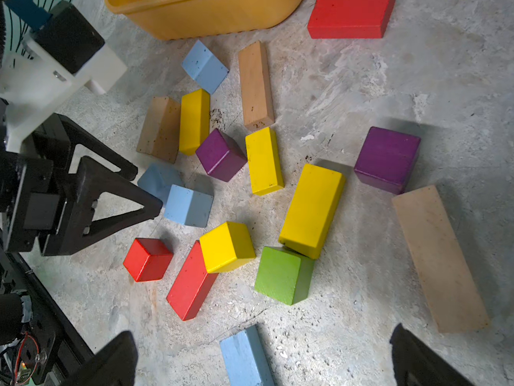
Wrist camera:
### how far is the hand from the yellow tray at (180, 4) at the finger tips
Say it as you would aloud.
twenty-eight centimetres

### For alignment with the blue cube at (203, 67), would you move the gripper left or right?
left

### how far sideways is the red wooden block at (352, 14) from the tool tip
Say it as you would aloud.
seven centimetres to the right

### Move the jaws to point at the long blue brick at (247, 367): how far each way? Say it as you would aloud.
one centimetre to the left and ten centimetres down

